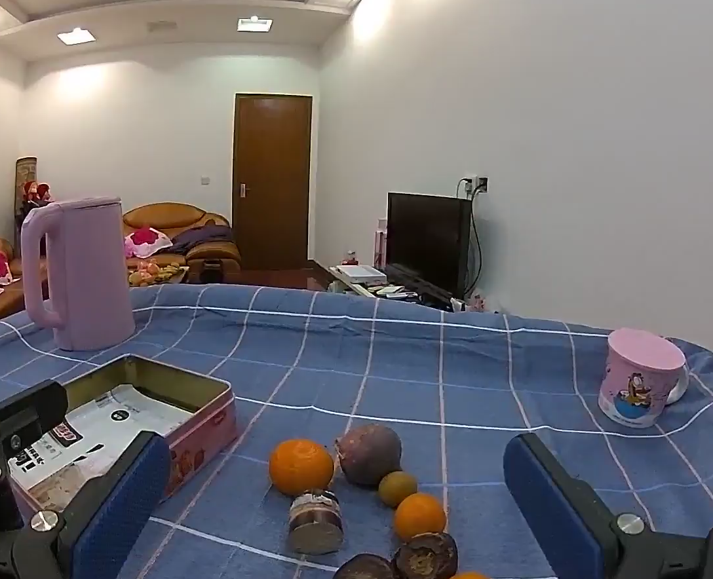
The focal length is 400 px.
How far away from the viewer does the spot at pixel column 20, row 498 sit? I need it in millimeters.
165 mm.

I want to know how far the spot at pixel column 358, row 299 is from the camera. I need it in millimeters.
554 mm.

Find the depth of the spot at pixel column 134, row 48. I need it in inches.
136.3 in.

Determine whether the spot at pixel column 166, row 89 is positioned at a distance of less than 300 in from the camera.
Yes.

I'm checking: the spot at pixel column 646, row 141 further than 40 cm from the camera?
Yes.

